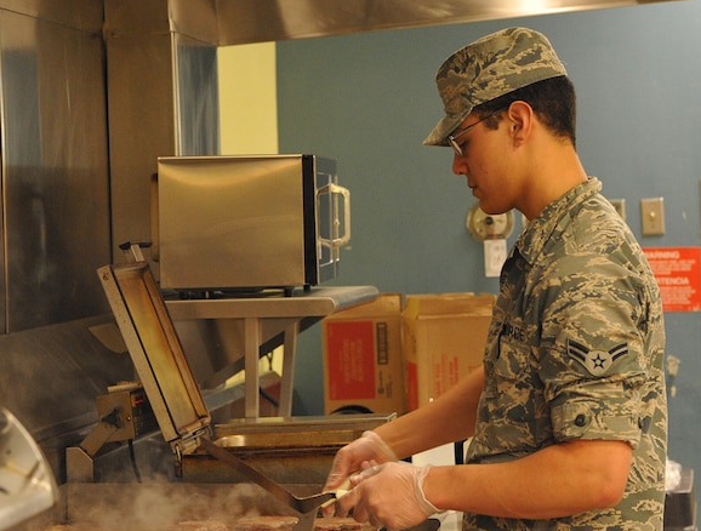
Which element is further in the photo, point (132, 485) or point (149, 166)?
point (149, 166)

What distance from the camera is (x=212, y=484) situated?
89.2 inches

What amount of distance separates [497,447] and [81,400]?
1107 millimetres

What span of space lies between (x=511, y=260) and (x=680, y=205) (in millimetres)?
2174

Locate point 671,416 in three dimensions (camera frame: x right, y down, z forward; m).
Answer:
(1.16, 0.55, 3.80)

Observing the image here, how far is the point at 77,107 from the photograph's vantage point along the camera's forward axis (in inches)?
108

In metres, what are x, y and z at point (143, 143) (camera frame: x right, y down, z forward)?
(-0.57, -0.33, 2.87)

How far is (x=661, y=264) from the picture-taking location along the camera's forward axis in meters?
3.76

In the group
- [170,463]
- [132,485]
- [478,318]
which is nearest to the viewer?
[132,485]

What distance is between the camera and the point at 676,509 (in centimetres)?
282

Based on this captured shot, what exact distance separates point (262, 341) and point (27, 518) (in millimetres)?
1875

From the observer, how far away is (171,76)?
2849 millimetres

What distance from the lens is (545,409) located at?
1643mm

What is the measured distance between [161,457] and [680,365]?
200cm

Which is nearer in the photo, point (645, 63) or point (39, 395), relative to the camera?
point (39, 395)

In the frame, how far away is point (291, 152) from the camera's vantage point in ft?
13.4

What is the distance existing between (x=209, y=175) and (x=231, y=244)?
17 cm

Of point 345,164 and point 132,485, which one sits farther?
point 345,164

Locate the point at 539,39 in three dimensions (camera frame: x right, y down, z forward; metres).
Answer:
(0.32, -0.39, 1.78)

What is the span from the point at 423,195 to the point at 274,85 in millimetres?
741

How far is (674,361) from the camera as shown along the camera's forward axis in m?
3.75

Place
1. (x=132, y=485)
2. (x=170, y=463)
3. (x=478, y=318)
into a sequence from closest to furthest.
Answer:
(x=132, y=485)
(x=170, y=463)
(x=478, y=318)

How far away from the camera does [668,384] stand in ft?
12.4
